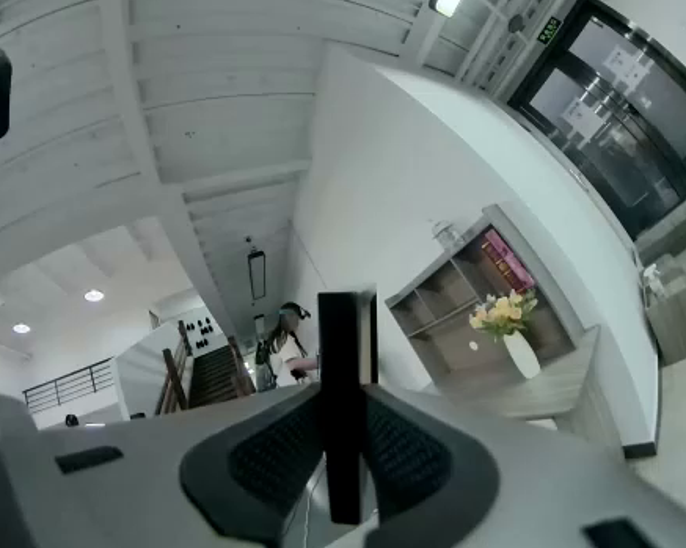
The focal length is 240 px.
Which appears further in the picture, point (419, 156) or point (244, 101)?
point (244, 101)

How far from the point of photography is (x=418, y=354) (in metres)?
1.368

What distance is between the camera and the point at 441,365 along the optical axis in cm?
135.6

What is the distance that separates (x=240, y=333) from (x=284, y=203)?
3.731 m

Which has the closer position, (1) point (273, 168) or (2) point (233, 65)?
(2) point (233, 65)

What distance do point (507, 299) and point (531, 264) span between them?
17.6cm

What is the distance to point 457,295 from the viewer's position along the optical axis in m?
1.138

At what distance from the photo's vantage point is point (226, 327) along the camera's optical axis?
14.257ft

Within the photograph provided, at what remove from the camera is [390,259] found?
1524 mm

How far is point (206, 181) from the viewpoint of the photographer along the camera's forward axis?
1.580 metres

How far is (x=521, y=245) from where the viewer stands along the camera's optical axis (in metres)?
0.732

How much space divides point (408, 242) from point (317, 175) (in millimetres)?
1099

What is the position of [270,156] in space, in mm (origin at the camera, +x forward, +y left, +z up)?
(1899, 633, 1030)

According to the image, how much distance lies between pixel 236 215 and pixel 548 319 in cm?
257.7

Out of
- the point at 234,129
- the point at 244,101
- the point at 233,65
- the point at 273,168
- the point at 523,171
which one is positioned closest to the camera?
the point at 523,171

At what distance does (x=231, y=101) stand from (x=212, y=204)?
0.985m

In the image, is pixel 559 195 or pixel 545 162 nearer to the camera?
pixel 559 195

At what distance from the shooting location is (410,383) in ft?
5.793

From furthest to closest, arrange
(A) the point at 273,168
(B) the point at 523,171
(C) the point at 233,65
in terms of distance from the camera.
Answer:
(A) the point at 273,168
(C) the point at 233,65
(B) the point at 523,171

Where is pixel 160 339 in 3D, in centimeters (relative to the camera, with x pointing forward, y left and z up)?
(439.6, 402.0, -146.5)

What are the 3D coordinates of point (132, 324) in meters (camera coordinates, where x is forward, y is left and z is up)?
(4.657, 5.177, -1.249)

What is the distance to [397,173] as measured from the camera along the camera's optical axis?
1.214 metres

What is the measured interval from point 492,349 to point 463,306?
0.310 meters
